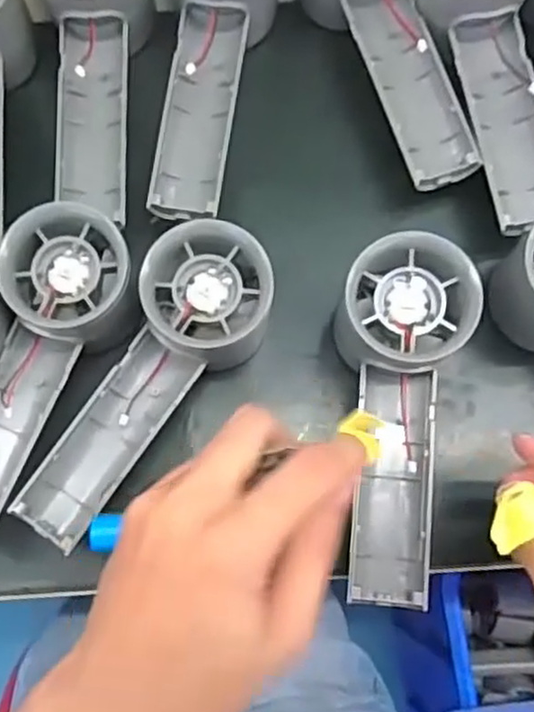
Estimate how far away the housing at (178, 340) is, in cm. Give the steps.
Endpoints: (239, 226), (63, 554)
Actual span ≈ 16.5 cm
Span in the image = √((239 − 63)² + (554 − 226)²) = 372 px
Focal length ≈ 720 px
Depth = focal length × actual span / span in the image = 720 × 16.5 / 372 = 31.9 cm
